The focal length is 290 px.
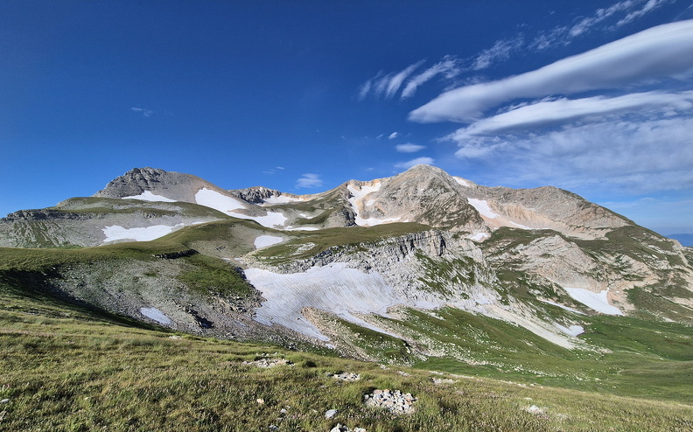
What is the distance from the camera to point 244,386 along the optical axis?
13.8m

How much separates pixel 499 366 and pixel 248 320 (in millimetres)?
53543

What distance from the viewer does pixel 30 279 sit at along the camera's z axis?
43.8 m

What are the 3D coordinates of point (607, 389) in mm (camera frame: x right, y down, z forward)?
(49809, 33123, 54625)

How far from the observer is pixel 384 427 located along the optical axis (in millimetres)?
10352

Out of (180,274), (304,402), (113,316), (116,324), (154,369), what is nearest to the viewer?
(304,402)

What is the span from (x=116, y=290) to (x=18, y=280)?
1190 centimetres

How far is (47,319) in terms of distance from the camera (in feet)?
84.8

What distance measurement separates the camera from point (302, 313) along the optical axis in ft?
228

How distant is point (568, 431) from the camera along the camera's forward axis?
11961 millimetres

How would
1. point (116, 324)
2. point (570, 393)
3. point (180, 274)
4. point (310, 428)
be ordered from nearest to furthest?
point (310, 428)
point (570, 393)
point (116, 324)
point (180, 274)

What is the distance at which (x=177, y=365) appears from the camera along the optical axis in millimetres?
16891

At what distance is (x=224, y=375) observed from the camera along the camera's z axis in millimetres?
15359

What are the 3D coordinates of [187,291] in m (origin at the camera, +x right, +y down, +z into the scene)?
(-31.48, 15.00, 56.78)

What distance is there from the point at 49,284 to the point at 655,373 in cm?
13261

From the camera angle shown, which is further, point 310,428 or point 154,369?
point 154,369

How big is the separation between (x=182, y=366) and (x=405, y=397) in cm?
1269

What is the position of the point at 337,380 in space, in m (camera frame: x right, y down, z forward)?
(-0.56, 10.01, 17.39)

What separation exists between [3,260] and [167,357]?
54730mm

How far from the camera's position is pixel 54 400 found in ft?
33.1

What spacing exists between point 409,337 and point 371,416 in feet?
215

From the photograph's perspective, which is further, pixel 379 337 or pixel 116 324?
pixel 379 337

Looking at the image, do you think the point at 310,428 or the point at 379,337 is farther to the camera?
the point at 379,337
